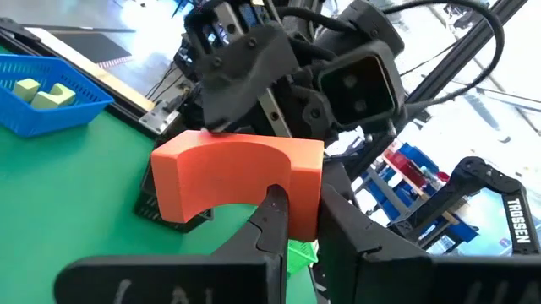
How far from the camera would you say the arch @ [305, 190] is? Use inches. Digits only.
3.7
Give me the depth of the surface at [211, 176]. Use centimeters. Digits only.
12.4
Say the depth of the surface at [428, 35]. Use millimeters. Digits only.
3384
